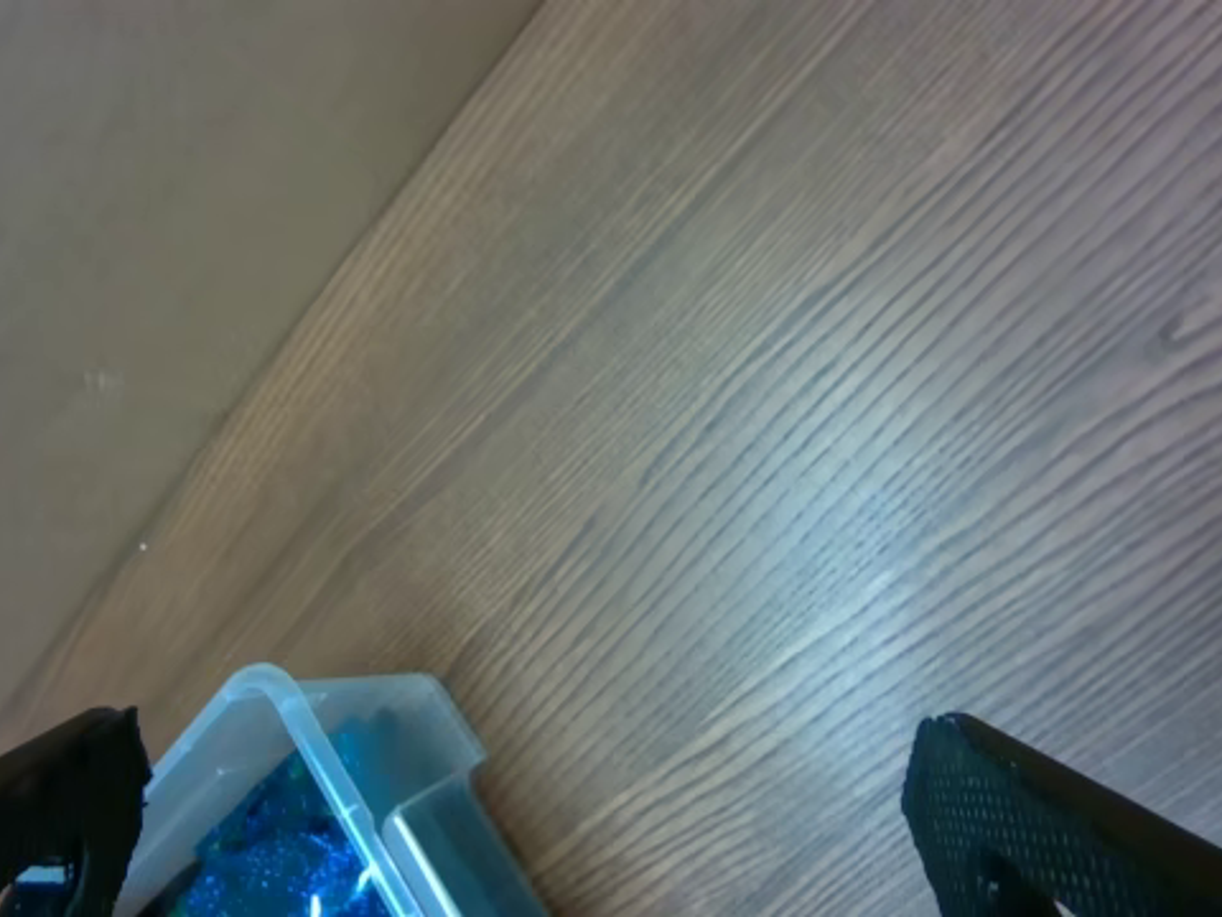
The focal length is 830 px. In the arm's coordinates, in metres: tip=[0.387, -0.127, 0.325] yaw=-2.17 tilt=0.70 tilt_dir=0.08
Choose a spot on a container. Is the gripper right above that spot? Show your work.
Container: pixel (434, 852)
Where the gripper would land: (861, 591)
Offset right in the image ≈ -0.186 m
Offset up in the image ≈ -0.126 m
Image right, in the arm's axes = (cos(yaw), sin(yaw)) = (cos(-2.17), sin(-2.17)) = (-0.564, -0.826)
Image up, in the arm's axes = (-sin(yaw), cos(yaw)) = (0.826, -0.564)
Move = offset right · image right + offset up · image up = -0.186 · (-0.564, -0.826) + (-0.126) · (0.826, -0.564) = (0.001, 0.225) m
Goal = tip + move = (0.387, -0.127) + (0.001, 0.225) = (0.388, 0.098) m
Distance to move = √(0.001² + 0.225²) = 0.225 m
Lined up (within 0.02 m)? 0.225 ≥ 0.02, so no
